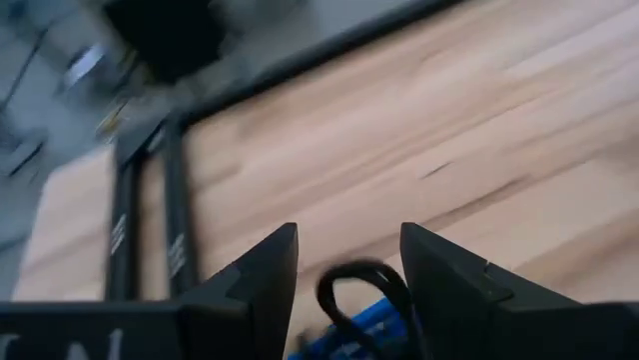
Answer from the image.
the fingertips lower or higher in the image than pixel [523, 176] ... lower
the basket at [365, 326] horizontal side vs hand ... right
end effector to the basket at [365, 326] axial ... 27mm
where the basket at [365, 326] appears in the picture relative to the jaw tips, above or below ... below
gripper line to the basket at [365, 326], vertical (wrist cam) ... down: 64mm
